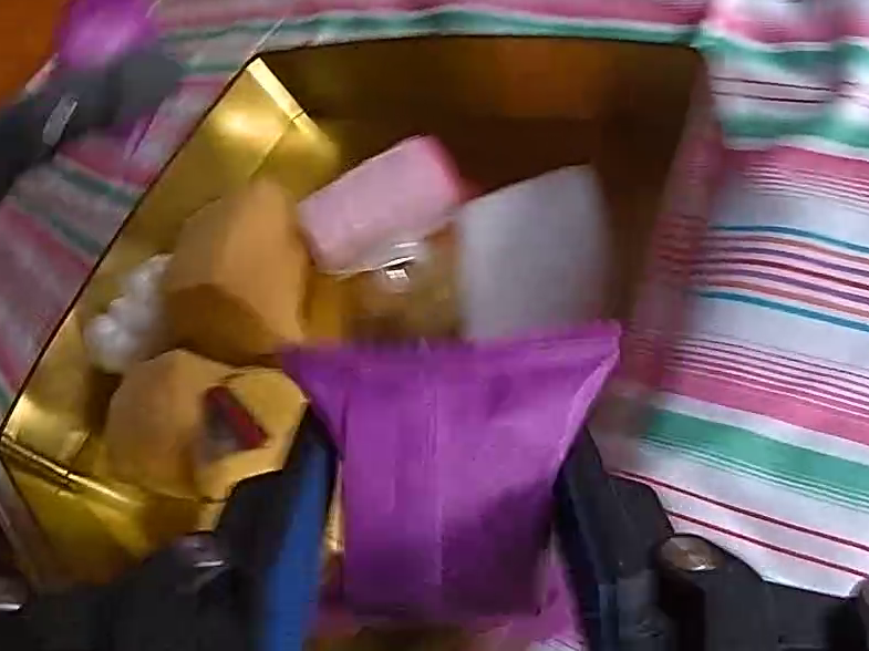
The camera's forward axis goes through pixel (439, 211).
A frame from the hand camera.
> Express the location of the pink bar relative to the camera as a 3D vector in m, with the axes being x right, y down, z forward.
[-0.022, -0.020, 0.297]
